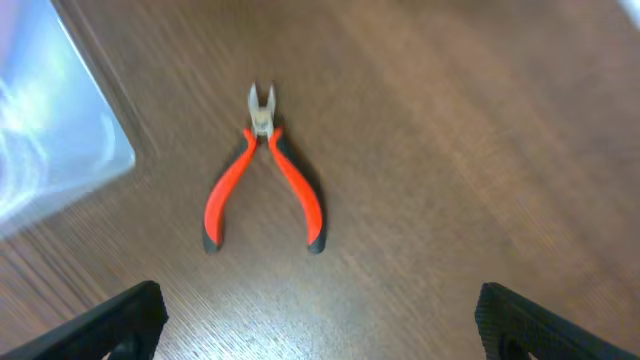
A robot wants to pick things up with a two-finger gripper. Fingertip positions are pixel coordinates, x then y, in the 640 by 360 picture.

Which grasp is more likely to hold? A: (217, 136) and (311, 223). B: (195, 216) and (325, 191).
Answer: B

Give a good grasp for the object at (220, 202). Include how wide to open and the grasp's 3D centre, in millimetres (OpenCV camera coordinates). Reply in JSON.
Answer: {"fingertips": [[201, 180], [329, 180]], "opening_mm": 83, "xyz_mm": [-33, 1, 211]}

